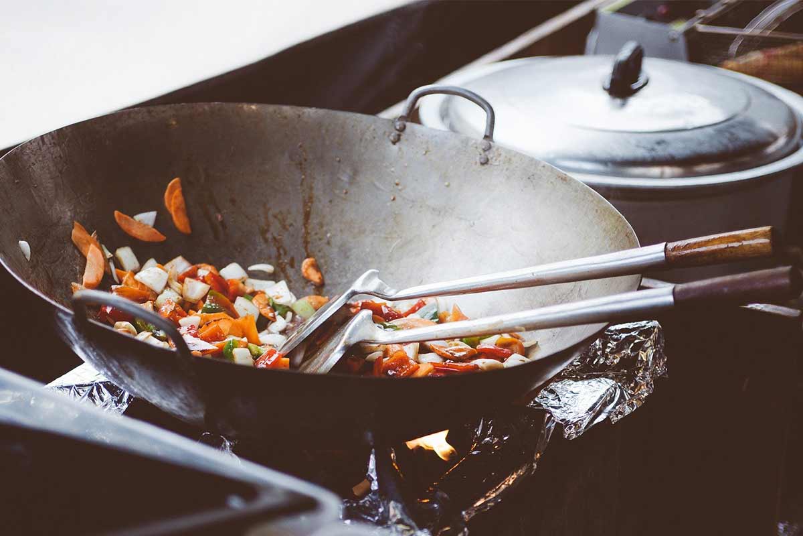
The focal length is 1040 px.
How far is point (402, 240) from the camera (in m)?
1.028
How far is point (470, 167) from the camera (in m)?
0.984
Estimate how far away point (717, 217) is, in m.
1.083
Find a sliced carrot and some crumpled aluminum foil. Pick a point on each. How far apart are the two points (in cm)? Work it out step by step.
Sliced carrot: pixel (137, 228), depth ≈ 97.1 cm
Crumpled aluminum foil: pixel (92, 389), depth ≈ 87.5 cm
Difference in the image plane ≈ 14.0 cm
Depth difference = 97.1 − 87.5 = 9.6 cm
Straight-line distance = √(difference in the image plane² + depth difference²) = √(14.0² + 9.6²) = 17.0 cm
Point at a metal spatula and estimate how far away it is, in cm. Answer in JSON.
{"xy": [569, 311], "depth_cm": 71.0}
